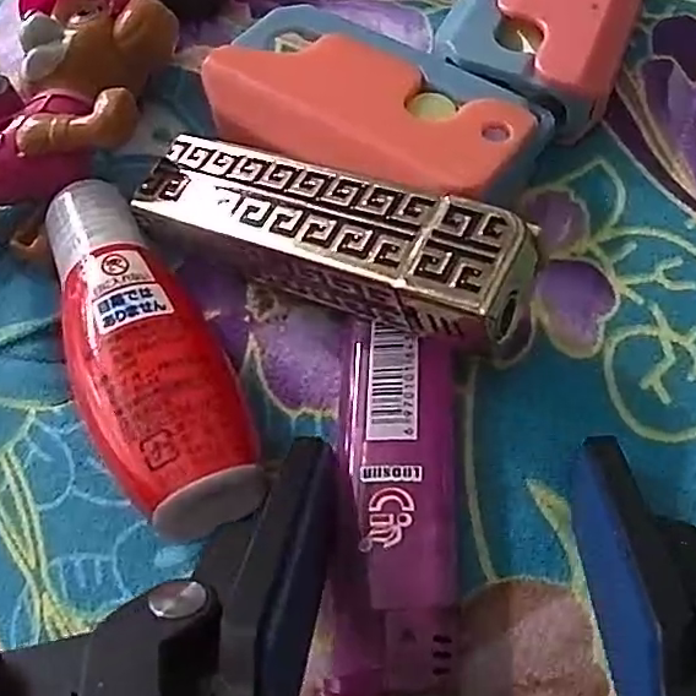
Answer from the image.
If the wrist turned the camera toward the red bottle @ 156,362, would it be turning right or left?
=> Left.
Suppose the picture is reflected across a vertical line. Would the red bottle @ 156,362 then sit to the right or left of the purple lighter @ 397,503?
=> Right.
